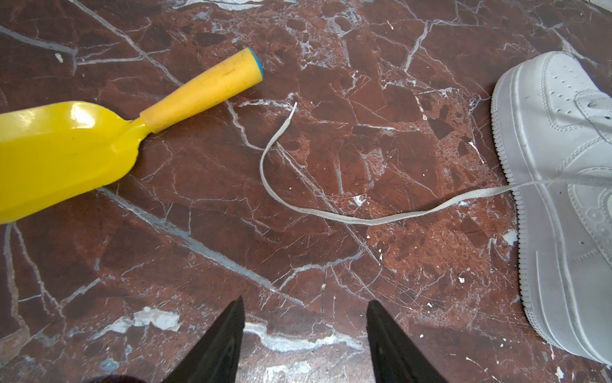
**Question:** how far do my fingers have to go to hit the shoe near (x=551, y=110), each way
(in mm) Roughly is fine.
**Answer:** 237 millimeters right, 59 millimeters up and 150 millimeters forward in the gripper frame.

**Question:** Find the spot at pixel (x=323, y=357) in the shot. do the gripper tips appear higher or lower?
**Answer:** In the shot, the gripper tips appear higher than the spot at pixel (x=323, y=357).

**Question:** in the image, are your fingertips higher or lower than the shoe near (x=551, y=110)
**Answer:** The fingertips are lower in the image.

